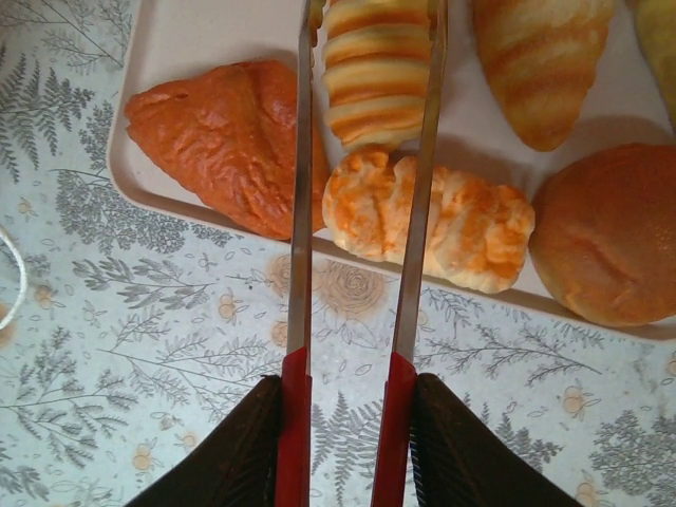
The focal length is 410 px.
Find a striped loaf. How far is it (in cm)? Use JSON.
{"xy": [375, 69], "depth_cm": 21.6}
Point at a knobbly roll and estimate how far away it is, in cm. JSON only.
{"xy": [465, 217], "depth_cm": 20.4}
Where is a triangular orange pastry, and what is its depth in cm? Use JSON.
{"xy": [227, 143], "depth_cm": 22.4}
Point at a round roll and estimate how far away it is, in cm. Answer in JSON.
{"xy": [607, 232], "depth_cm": 19.4}
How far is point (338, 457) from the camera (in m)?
0.27
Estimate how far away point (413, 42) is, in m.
0.21
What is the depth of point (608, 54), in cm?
23.2
